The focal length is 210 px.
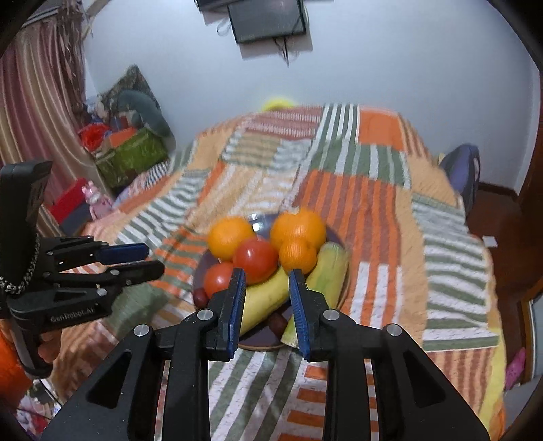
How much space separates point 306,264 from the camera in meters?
0.188

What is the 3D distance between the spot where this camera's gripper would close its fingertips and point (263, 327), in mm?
99

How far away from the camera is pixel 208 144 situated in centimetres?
51.6

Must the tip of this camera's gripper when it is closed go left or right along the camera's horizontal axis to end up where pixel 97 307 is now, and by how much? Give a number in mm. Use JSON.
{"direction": "left", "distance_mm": 105}

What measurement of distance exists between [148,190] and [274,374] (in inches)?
20.60

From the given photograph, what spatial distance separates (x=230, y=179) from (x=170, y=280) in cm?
24.0

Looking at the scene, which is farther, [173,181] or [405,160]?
[173,181]

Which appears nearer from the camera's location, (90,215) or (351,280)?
(351,280)

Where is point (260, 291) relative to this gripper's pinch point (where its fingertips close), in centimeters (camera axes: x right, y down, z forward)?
(-0.6, 2.9, 6.9)

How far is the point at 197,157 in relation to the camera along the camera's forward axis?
52.2 centimetres

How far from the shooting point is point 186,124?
4.479ft

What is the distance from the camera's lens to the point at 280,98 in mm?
1098

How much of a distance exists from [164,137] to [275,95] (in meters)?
0.940

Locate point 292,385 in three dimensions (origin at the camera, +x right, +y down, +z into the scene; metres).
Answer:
(0.025, 0.148, 0.151)

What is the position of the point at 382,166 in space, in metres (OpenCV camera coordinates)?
(0.220, -0.110, 0.341)

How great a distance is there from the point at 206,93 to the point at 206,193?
114.4cm

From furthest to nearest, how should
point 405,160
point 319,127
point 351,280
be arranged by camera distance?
point 319,127, point 405,160, point 351,280

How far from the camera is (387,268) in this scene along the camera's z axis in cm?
21.4

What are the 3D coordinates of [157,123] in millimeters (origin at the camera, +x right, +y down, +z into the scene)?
(-802, -756, 1285)

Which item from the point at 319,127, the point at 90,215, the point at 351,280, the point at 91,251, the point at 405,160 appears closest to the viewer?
the point at 91,251

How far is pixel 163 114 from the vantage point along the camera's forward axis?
133.0cm

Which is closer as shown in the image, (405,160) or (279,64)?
(405,160)

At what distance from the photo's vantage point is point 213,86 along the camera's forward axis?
1.115 m

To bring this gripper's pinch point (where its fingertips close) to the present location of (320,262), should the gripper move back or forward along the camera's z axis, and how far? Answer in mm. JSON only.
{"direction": "forward", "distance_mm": 65}

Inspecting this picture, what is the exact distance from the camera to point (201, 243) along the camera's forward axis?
316 mm

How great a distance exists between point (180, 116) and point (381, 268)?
5.233 feet

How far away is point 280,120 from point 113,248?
1.627 ft
